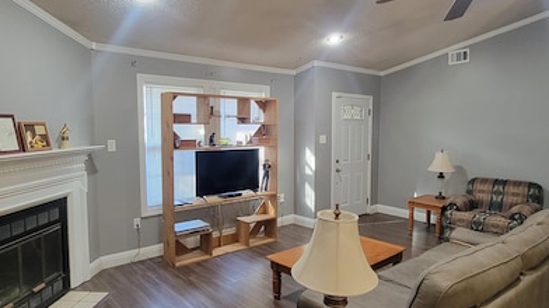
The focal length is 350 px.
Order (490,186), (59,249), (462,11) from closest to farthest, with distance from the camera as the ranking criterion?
(462,11) → (59,249) → (490,186)

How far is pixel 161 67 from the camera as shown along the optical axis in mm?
4222

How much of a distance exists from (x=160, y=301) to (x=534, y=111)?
4983 mm

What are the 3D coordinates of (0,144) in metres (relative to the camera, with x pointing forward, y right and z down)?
(2.54, -1.95, -0.06)

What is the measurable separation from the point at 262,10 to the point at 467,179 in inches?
156

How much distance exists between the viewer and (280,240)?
4.82 metres

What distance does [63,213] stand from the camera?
330cm

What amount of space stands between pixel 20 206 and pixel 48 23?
1553mm

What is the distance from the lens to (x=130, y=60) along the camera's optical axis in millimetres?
3984

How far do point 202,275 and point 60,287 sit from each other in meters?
1.28

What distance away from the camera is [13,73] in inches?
106

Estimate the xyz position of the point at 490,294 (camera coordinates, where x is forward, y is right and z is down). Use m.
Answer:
(1.55, 0.96, 0.62)

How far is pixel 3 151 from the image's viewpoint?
8.34 ft

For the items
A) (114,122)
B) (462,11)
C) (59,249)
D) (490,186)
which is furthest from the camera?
(490,186)

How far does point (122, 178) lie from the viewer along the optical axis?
13.2 ft

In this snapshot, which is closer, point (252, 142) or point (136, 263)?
point (136, 263)

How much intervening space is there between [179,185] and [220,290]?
1493 millimetres

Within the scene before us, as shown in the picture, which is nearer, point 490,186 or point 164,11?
point 164,11

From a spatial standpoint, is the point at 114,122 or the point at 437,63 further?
the point at 437,63

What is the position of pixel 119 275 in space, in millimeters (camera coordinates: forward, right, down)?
(3704, -1611, 1263)

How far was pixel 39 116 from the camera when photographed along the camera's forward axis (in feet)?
9.73

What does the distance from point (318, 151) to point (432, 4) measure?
2.48 m

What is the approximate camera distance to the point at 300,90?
552 cm
